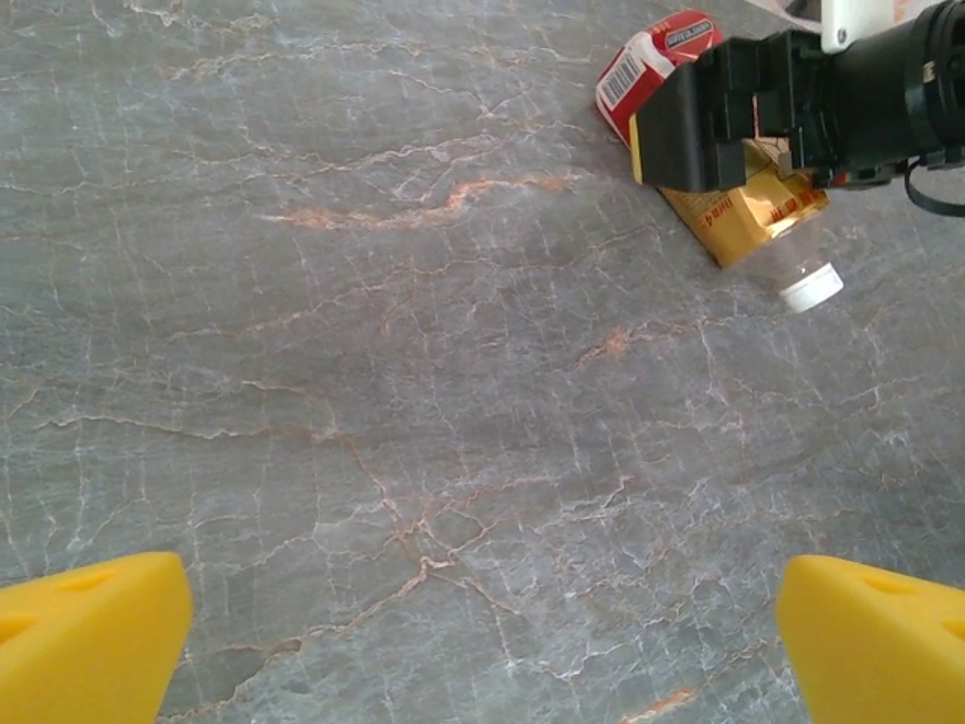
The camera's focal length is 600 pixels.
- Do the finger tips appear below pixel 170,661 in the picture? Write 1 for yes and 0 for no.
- 0.
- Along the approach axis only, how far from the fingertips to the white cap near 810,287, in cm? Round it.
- 24 cm.
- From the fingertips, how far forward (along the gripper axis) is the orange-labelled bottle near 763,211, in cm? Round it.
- 25 cm.
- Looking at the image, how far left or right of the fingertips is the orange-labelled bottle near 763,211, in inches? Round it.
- Right by 6 in.
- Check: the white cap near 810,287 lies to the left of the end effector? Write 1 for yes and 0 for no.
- 0
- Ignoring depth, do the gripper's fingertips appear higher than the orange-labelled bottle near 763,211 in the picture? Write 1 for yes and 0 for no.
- 0.
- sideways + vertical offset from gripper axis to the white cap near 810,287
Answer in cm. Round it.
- Right by 18 cm / down by 3 cm.
